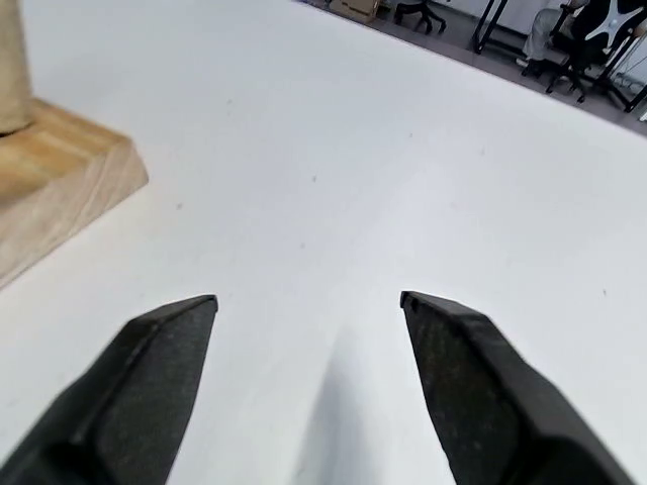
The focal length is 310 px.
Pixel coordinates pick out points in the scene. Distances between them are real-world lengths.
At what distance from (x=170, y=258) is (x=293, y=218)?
0.066m

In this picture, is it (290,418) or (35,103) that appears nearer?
(290,418)

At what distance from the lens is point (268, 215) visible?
17.0 cm

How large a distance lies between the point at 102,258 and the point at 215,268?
1.94 inches

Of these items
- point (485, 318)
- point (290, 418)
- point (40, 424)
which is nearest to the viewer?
point (40, 424)

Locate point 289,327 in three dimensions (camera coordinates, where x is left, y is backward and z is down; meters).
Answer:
(0.013, -0.134, 0.027)

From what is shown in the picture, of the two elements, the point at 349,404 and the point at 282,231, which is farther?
the point at 282,231

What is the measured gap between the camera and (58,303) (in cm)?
12.4

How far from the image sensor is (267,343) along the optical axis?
12.8 centimetres

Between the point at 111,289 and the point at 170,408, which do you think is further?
the point at 111,289

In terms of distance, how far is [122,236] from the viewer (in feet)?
0.483

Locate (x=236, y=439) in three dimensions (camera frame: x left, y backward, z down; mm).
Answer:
(29, -107, 60)

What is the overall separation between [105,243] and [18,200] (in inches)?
1.34

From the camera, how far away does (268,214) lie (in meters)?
0.170

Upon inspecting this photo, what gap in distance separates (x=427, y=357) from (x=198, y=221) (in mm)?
129

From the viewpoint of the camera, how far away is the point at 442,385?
0.075 meters

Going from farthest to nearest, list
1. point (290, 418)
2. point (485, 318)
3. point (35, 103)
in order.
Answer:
point (35, 103) > point (290, 418) > point (485, 318)

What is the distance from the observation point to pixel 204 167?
0.181m

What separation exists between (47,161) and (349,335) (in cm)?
15.5

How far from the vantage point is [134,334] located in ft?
0.218

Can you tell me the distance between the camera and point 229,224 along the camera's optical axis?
0.162 m

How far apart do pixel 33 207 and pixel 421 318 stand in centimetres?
15.7

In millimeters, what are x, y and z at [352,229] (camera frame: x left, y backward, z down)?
(-19, -173, -21)
